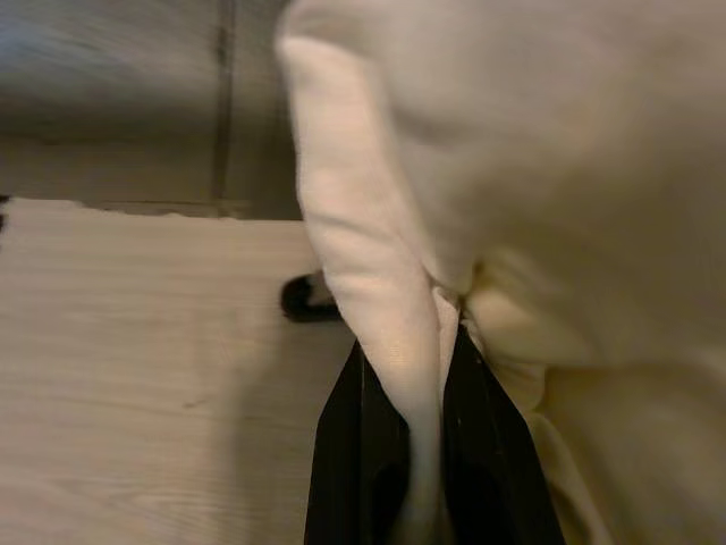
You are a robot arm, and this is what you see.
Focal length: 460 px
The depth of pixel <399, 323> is 76mm.
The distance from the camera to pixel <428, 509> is 68mm.
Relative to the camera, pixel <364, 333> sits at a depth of 76mm.
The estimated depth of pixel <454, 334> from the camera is 81mm.
